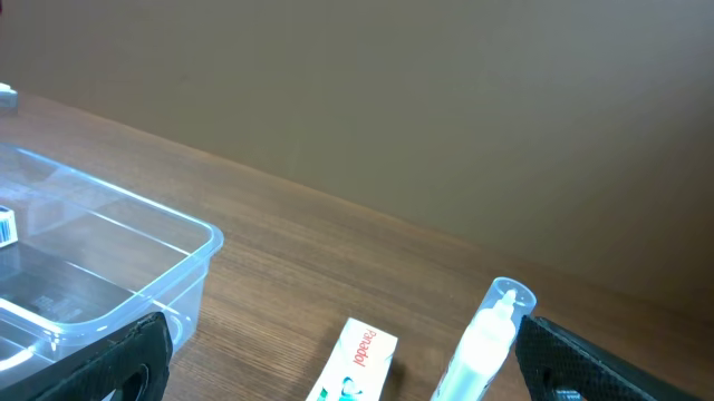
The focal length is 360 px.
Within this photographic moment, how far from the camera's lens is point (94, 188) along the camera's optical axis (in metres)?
0.32

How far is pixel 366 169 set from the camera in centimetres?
61.8

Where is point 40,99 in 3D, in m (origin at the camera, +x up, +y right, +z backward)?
(0.195, -0.612, -0.701)

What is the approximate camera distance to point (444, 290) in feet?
1.57

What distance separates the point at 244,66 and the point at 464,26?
348 millimetres

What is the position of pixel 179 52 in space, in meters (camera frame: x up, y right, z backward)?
(0.250, -0.298, -0.613)

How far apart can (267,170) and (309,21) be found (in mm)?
263

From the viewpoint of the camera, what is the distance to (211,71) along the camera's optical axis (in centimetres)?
61.3

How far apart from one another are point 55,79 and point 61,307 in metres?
0.60

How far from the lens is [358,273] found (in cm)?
46.1

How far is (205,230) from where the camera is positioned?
295 millimetres

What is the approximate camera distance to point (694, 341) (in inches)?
20.79

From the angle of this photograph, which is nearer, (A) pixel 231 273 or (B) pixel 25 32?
(A) pixel 231 273

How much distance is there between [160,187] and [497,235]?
0.54m

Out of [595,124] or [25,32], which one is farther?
[25,32]

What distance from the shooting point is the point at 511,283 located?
0.25 m

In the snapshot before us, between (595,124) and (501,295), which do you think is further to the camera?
(595,124)

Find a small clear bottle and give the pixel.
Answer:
[488,333]

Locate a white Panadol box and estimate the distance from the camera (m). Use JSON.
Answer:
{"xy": [359, 359], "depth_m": 0.302}
